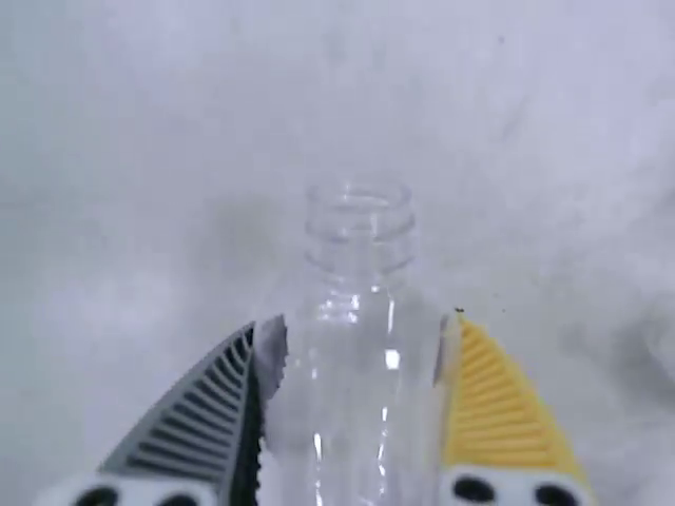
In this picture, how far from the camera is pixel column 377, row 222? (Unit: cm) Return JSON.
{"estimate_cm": 13.8}

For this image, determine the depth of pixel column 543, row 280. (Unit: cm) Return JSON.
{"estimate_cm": 14.1}

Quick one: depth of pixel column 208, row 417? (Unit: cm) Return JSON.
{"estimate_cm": 9.7}

